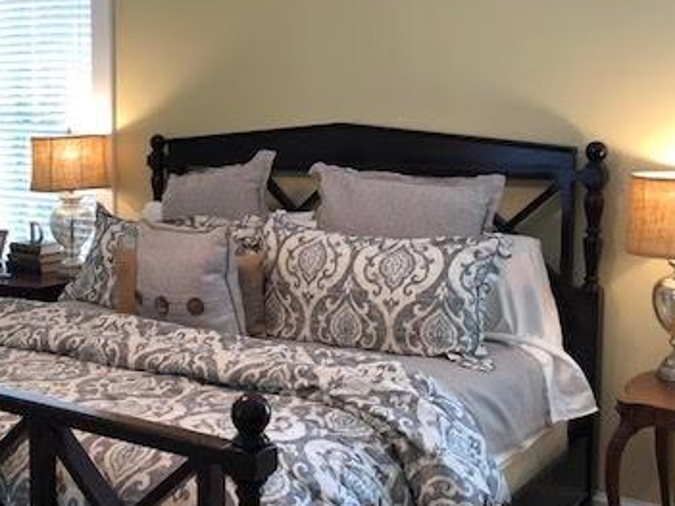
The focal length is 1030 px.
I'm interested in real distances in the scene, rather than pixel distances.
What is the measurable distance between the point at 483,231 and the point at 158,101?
1.69 m

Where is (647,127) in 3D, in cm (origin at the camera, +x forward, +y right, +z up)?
(339, 98, 40)

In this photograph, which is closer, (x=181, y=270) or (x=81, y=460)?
(x=81, y=460)

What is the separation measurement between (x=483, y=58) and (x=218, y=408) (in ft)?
6.04

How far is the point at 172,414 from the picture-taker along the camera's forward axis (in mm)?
2248

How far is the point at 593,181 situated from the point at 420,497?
1530mm

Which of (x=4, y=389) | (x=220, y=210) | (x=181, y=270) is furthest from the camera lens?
(x=220, y=210)

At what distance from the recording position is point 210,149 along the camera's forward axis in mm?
4195

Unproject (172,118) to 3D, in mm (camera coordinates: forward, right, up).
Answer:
(4367, -706, 575)

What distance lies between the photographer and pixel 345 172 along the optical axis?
3.63m

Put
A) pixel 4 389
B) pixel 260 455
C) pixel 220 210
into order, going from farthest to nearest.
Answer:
pixel 220 210, pixel 4 389, pixel 260 455

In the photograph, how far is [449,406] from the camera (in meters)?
2.45

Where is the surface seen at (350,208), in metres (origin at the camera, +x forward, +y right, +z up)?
(3.48, 0.04, 0.15)

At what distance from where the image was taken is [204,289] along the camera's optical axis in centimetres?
313

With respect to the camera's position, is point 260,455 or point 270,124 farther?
point 270,124

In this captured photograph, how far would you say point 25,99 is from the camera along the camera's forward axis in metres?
4.74

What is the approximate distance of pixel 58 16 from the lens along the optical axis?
4.59 metres

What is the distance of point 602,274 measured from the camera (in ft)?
11.5

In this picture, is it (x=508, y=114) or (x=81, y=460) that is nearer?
(x=81, y=460)

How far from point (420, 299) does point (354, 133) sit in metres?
1.06

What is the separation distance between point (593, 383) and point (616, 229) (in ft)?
1.68

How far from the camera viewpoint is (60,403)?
2031 millimetres

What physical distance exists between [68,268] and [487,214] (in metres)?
1.87
